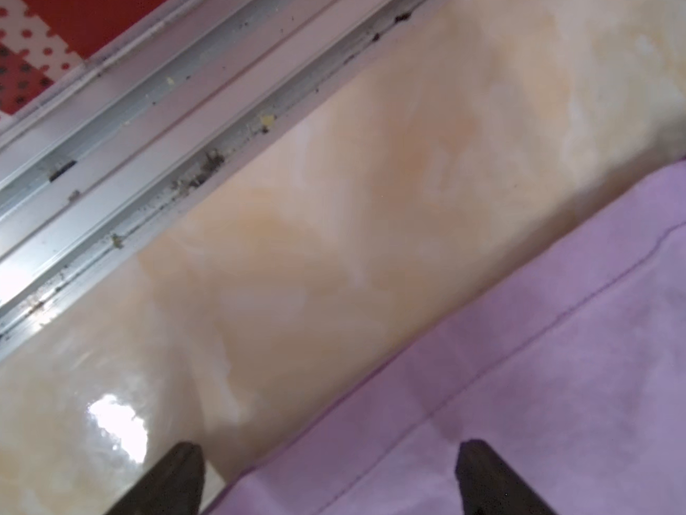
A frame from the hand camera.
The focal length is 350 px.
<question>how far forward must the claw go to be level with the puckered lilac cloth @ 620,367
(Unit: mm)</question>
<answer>19 mm</answer>
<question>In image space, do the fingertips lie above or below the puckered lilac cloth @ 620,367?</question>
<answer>below</answer>
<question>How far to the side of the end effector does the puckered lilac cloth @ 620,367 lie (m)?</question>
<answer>right by 0.09 m</answer>
